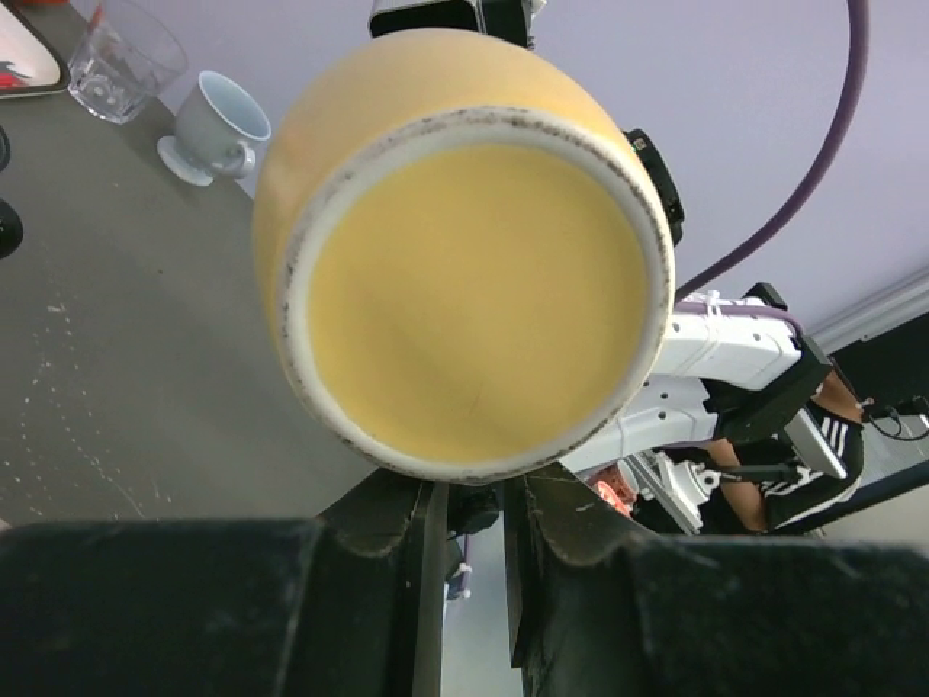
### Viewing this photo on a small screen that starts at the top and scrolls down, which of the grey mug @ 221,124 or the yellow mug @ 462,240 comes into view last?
the yellow mug

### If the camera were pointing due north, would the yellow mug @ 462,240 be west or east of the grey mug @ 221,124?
east

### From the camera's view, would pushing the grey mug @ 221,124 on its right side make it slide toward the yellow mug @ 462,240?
no

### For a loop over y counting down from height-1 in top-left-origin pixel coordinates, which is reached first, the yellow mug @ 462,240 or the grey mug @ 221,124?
the yellow mug

